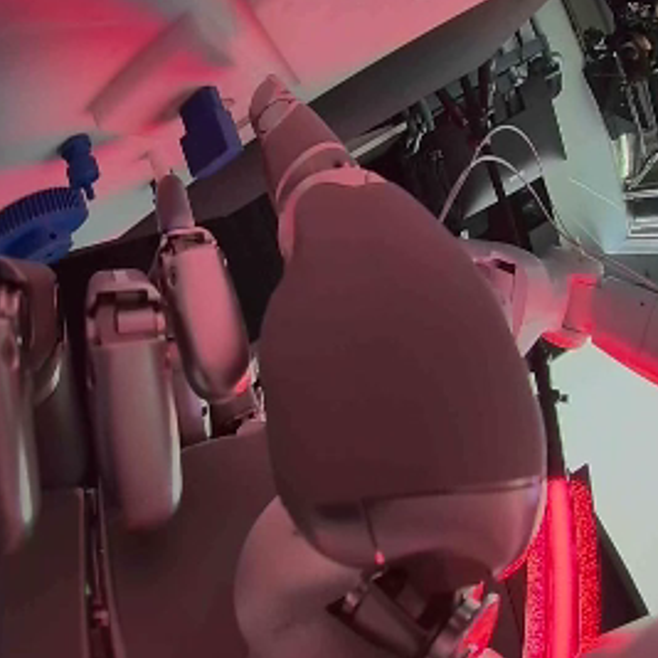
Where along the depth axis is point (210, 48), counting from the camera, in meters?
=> 0.090
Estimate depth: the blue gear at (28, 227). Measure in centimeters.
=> 11.2
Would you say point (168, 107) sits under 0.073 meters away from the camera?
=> no
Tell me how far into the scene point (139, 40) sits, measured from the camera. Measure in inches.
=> 2.8
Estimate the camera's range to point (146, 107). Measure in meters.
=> 0.097
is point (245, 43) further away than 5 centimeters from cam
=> yes
